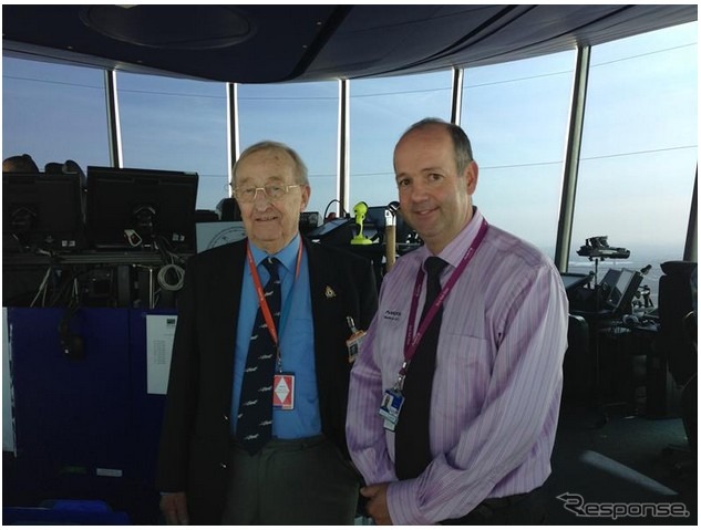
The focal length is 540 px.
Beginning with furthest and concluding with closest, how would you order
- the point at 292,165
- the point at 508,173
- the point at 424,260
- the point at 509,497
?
the point at 508,173, the point at 292,165, the point at 424,260, the point at 509,497

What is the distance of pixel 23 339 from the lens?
238 centimetres

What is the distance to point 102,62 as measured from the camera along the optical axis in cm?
813

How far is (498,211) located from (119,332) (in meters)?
5.39

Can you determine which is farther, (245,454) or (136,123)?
(136,123)

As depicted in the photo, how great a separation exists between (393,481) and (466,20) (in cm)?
652

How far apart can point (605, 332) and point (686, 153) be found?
6.47ft

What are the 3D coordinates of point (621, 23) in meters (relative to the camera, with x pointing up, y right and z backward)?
(2.48, 2.78, -5.59)

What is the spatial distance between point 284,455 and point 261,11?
19.6ft

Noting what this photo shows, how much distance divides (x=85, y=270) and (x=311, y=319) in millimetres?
1561

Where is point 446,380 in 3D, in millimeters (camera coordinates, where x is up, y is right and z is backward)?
(-245, 205, -1157)

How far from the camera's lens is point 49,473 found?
2.44 metres

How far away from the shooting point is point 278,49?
7.92 metres

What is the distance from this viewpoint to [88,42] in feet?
24.2

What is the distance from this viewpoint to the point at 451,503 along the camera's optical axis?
42.8 inches

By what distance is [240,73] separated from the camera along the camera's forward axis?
882 cm

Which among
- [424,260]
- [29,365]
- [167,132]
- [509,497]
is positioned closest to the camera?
[509,497]

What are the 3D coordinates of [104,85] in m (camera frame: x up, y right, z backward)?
(2.71, -3.71, -8.22)

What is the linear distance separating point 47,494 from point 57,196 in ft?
4.39

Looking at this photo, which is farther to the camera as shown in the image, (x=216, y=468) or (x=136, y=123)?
(x=136, y=123)

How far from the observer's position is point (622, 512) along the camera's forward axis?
278 centimetres

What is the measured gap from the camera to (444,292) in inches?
48.3

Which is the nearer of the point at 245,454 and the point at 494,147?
the point at 245,454
